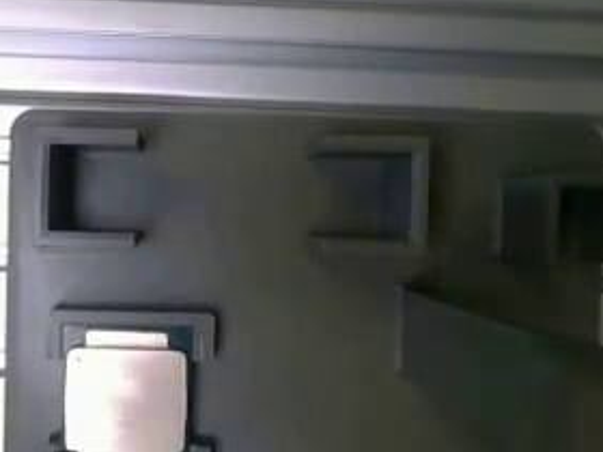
(1) How far is the surface at (509, 158) away from the surface at (97, 287)? A rough figure will do. Use a full sentence.
Solution: The estimated distance from the surface at (97, 287) to the surface at (509, 158) is 157 millimetres.
(2) How far is the surface at (332, 156) away from the surface at (145, 173)? A rough figure will do. Use a full sentence.
Solution: The estimated distance from the surface at (145, 173) to the surface at (332, 156) is 67 millimetres.
(3) How far is the surface at (539, 377) away from the surface at (328, 287)? A rough figure will do. Use a full sentence.
Solution: The estimated distance from the surface at (328, 287) to the surface at (539, 377) is 129 millimetres.
(4) Where along the depth axis is the surface at (145, 173), counting from the camera? A rough figure will do. Use a full sentence.
Solution: Along the camera's viewing axis, the surface at (145, 173) is 302 millimetres out.
(5) At what distance from the camera does the surface at (328, 287) appear? A rough figure will do. Use a full sentence.
Solution: In camera coordinates, the surface at (328, 287) has a depth of 315 millimetres.
(6) Which is closest to the camera between the surface at (539, 377) and the surface at (97, 287)? Use a full sentence.
Solution: Of the surface at (539, 377) and the surface at (97, 287), nearest the camera position is the surface at (539, 377).
(7) Along the viewing direction, how far away is the surface at (509, 158)? A rough figure will do. Use a full sentence.
Solution: Looking through the camera, the surface at (509, 158) is about 326 millimetres away.
(8) Please report the distance between the lens and the surface at (552, 186). A rough figure will do. Tell me briefly.
Solution: The surface at (552, 186) sits 287 millimetres from the camera.
